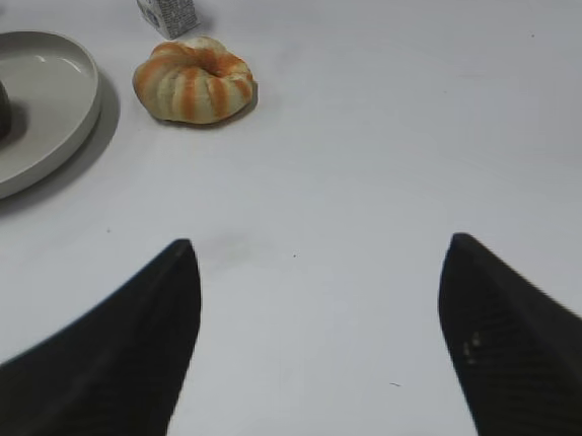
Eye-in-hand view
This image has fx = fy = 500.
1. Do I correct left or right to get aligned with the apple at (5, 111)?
left
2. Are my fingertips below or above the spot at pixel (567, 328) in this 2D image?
above
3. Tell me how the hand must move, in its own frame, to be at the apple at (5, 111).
27.0 centimetres left; 5.8 centimetres down; 32.9 centimetres forward
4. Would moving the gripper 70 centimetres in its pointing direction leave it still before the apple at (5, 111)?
no
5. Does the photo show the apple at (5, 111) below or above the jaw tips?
above
